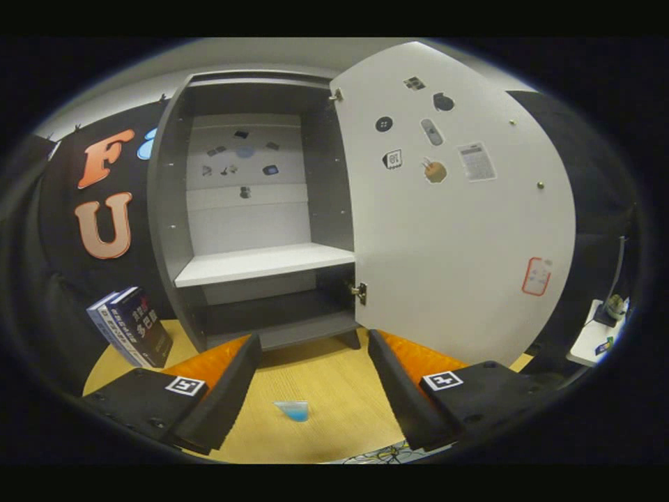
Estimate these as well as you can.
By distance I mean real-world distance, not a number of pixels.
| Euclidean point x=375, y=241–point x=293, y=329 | 13.4 inches |
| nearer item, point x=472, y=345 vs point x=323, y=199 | Point x=472, y=345 |
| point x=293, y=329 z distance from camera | 22.3 inches |
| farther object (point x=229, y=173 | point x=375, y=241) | Point x=229, y=173 |
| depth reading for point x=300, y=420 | 12.1 inches |
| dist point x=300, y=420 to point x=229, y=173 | 29.4 inches |
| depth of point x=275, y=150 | 26.2 inches |
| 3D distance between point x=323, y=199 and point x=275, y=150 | 10.5 inches |
